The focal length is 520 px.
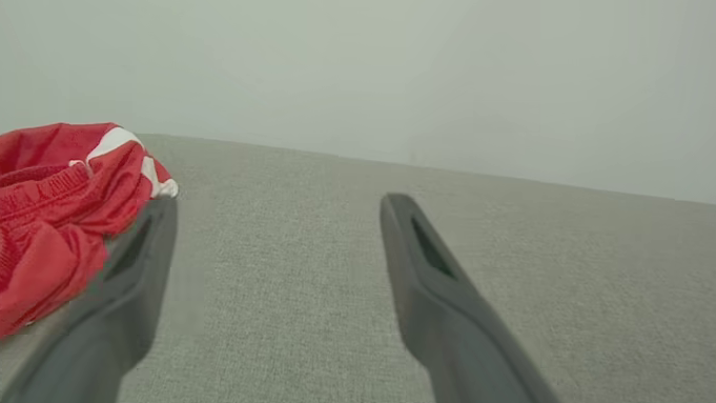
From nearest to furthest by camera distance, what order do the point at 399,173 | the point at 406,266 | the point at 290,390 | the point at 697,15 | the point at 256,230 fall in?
the point at 406,266, the point at 290,390, the point at 256,230, the point at 399,173, the point at 697,15

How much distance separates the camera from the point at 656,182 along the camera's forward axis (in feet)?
2.495

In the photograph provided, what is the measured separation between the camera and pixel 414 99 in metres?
0.712

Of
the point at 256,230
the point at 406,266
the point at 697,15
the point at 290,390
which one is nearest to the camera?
the point at 406,266

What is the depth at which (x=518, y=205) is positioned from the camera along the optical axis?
45.1cm

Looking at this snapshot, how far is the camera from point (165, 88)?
2.316 feet

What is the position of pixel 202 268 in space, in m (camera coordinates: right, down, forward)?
(-0.098, 0.043, 0.319)

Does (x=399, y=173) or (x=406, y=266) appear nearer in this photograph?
(x=406, y=266)

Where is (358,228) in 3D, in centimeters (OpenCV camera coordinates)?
(-0.1, 2.0, 38.1)

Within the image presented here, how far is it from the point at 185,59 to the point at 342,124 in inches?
9.47

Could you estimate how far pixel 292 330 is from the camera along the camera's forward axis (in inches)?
11.19

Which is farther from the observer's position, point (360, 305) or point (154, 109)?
point (154, 109)

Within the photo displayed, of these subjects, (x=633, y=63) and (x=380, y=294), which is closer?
(x=380, y=294)

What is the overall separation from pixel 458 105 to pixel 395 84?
8.9 centimetres

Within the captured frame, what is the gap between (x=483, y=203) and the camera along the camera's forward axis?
44.5cm

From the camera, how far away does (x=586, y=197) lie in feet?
1.620

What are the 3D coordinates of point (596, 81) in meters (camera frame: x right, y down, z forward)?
(0.300, -0.154, 0.700)

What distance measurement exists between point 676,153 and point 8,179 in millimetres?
781

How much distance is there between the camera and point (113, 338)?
2.97 inches

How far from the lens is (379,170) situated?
48.7 centimetres

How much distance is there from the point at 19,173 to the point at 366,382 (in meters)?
0.280

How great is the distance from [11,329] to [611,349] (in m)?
0.318
